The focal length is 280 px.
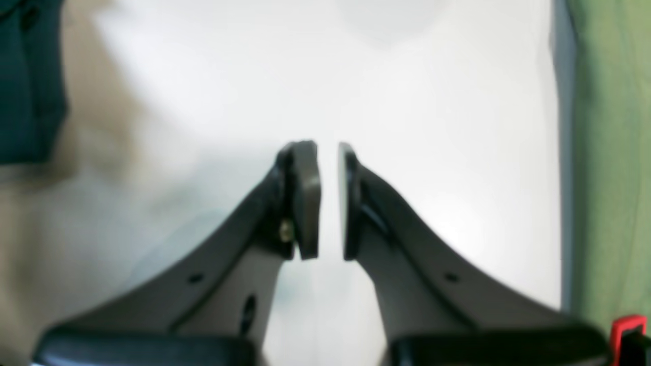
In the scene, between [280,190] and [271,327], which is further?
[271,327]

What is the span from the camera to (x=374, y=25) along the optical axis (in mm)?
170

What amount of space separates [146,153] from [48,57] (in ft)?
0.240

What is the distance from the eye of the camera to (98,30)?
0.158 m

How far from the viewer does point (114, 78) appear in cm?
15.4

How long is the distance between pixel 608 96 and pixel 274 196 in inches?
8.44

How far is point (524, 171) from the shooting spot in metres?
0.165

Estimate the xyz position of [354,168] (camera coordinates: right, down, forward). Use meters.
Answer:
(0.009, -0.005, 0.094)

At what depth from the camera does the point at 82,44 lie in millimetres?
156

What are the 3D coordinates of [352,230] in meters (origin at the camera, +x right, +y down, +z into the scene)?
(0.008, 0.015, 0.092)

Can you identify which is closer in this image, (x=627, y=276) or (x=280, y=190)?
(x=280, y=190)

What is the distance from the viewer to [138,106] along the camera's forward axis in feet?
0.502

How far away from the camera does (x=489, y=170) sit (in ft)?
0.536

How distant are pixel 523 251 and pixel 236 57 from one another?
0.199 m

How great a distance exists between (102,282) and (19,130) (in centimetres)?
8.6

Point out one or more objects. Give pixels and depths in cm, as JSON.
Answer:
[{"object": "shirt", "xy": [25, 91], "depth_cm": 13.7}]

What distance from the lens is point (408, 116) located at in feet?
0.538
